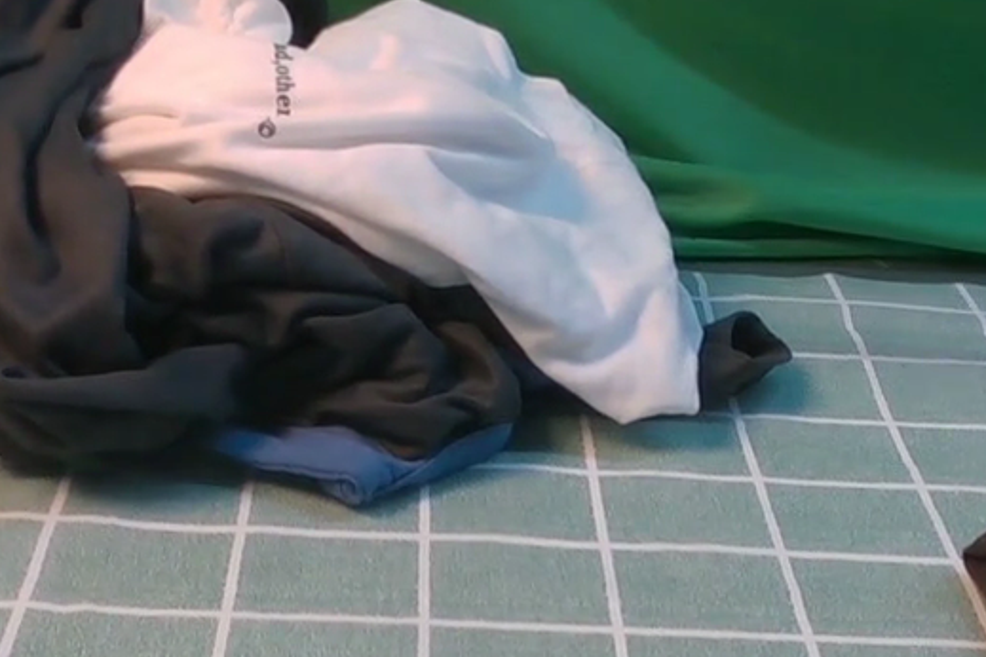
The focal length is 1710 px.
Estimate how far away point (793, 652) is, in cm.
42.2
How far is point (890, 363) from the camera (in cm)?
56.4
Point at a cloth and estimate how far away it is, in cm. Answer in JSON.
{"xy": [386, 130], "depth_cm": 47.4}
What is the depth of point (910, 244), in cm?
63.6
